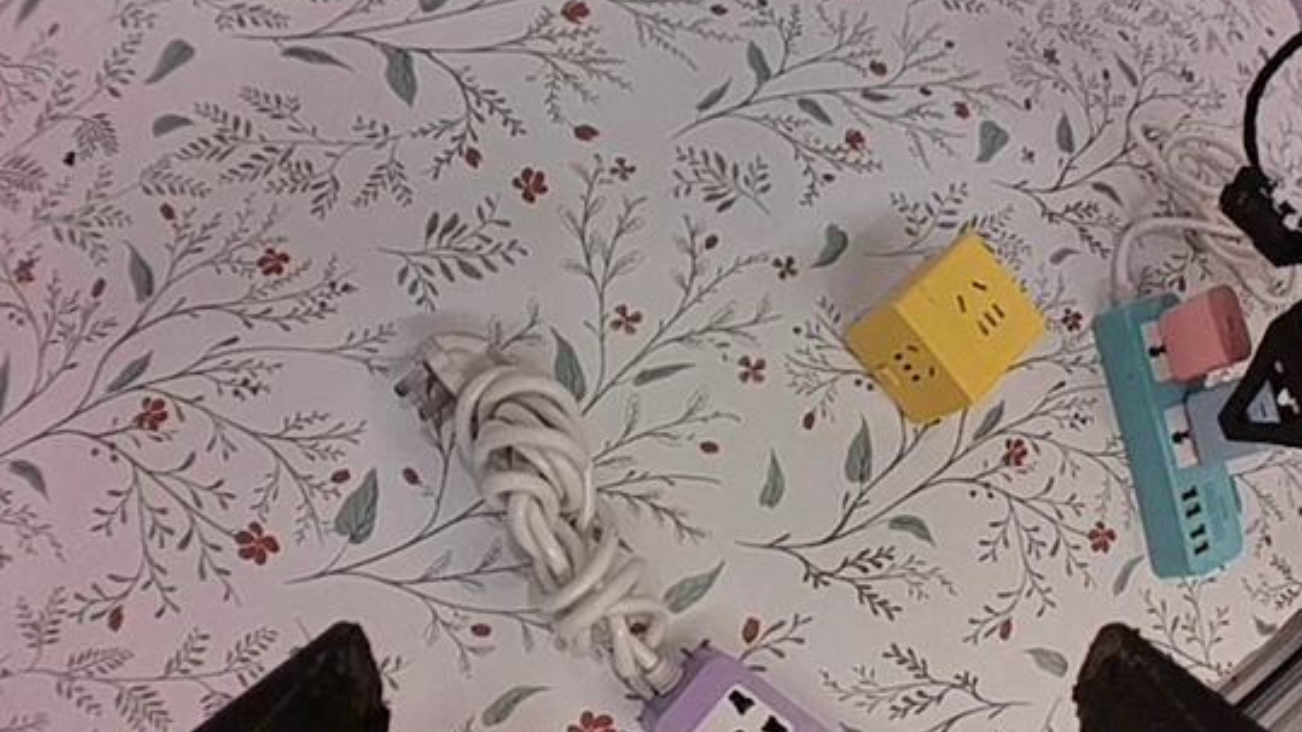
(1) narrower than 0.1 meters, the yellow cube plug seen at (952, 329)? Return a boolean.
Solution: True
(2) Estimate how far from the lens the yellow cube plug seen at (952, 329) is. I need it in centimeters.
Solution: 34.7 centimeters.
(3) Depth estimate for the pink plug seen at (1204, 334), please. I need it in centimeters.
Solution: 38.5 centimeters.
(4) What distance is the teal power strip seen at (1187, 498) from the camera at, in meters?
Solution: 0.391 meters.
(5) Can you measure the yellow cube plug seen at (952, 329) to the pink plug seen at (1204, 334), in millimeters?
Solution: 159 millimeters.
